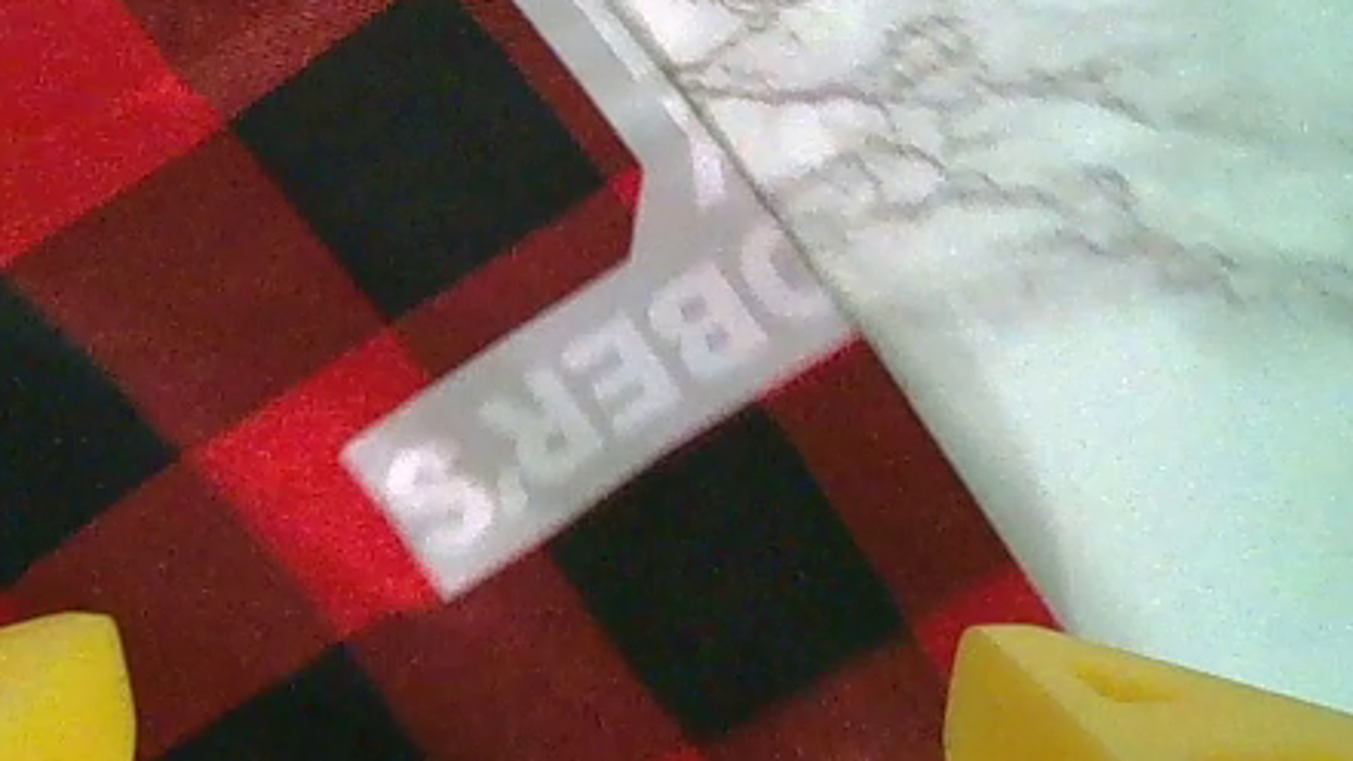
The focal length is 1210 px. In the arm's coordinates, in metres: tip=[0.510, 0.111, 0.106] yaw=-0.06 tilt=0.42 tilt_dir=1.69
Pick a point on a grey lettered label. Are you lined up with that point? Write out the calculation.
Grey lettered label: pixel (596, 394)
Going straight down, the gripper lands at: (590, 452)
Gap right in the image ~ 0.000 m
Gap up in the image ~ 0.009 m
Image right, in the arm's axes = (cos(yaw), sin(yaw)) = (cos(-0.06), sin(-0.06)) = (0.998, -0.060)
Image up, in the arm's axes = (-sin(yaw), cos(yaw)) = (0.060, 0.998)
Move = gap right * image right + gap up * image up = 0.000 * (0.998, -0.060) + 0.009 * (0.060, 0.998) = (0.001, 0.009) m
Goal = tip + move = (0.510, 0.111) + (0.001, 0.009) = (0.511, 0.120) m
Distance to move = sqrt(0.001**2 + 0.009**2) = 0.009 m
Lined up (within 0.02 m)? 0.009 < 0.02, so yes
